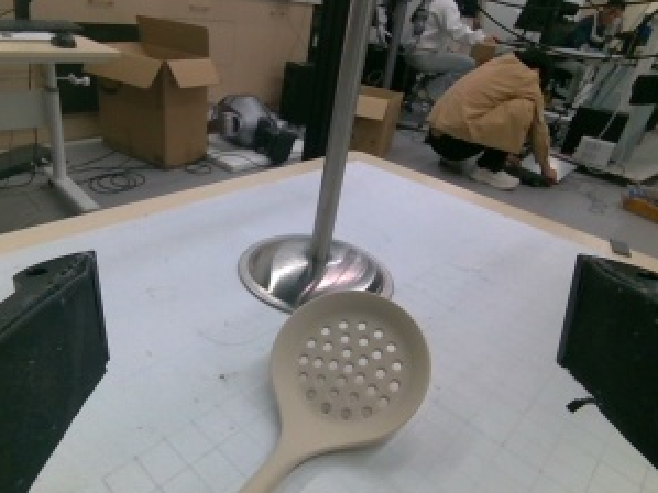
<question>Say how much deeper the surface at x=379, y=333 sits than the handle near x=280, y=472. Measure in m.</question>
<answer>0.06 metres</answer>
